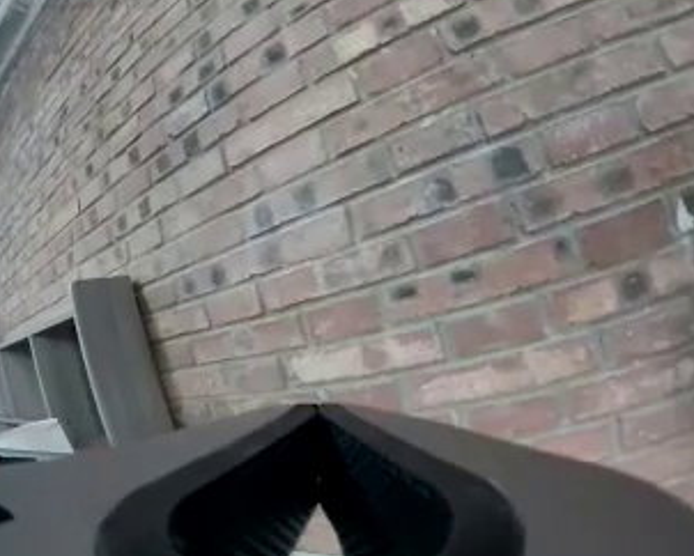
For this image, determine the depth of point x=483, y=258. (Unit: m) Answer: 0.393 metres
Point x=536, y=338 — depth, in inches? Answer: 15.0 inches
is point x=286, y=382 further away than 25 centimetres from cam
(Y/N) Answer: Y
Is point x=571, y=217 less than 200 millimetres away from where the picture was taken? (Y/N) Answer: N
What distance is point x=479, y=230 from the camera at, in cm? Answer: 39.1 centimetres
